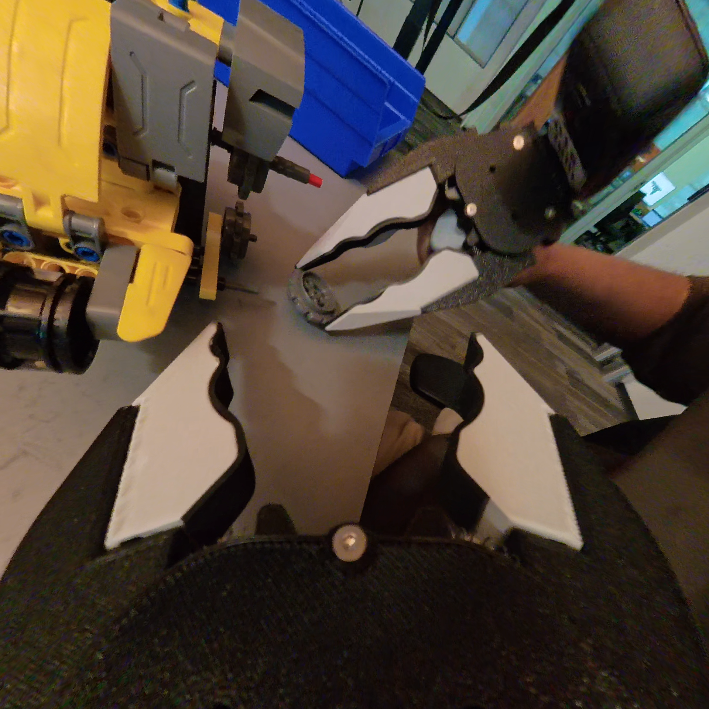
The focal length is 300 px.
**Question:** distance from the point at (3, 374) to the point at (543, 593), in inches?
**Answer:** 7.6in

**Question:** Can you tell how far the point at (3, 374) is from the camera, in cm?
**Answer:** 12.2cm

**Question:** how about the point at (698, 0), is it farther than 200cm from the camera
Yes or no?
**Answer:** Yes

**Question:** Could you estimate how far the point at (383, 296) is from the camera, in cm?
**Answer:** 18.9cm

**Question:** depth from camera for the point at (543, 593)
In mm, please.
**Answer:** 46mm

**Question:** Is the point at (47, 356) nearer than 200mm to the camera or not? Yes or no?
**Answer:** Yes

